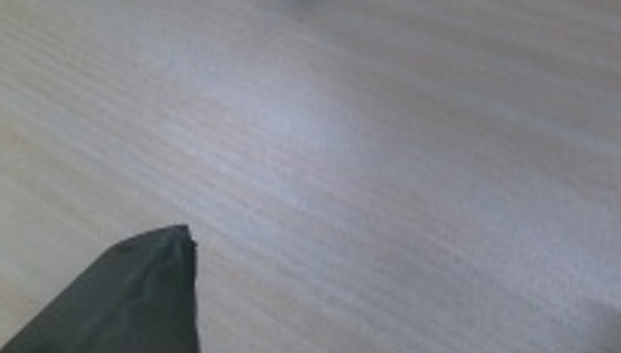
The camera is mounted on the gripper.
The range from the camera to point [31, 117] is 16.8 cm.
The range from the camera to point [555, 308] is 11.8 cm.
The range from the camera to point [25, 217] is 15.5 cm.
The range from the camera to point [31, 181] is 15.9 cm.
The range from the camera to point [375, 251] is 13.2 cm.
The range from the camera to point [500, 28] is 14.6 cm.
The distance between the lens and point [543, 71] is 13.9 cm.
